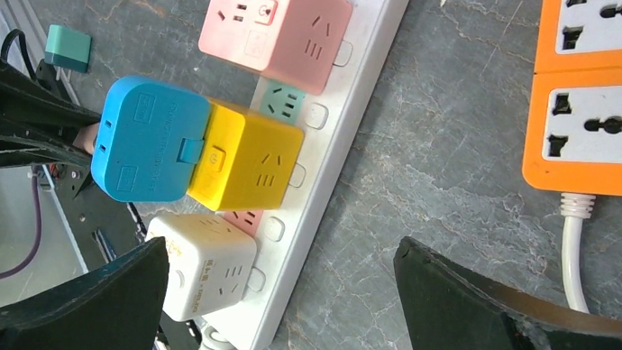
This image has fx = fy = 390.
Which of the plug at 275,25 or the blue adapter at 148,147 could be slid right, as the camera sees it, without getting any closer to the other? The plug.
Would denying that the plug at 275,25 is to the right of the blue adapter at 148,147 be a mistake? Yes.
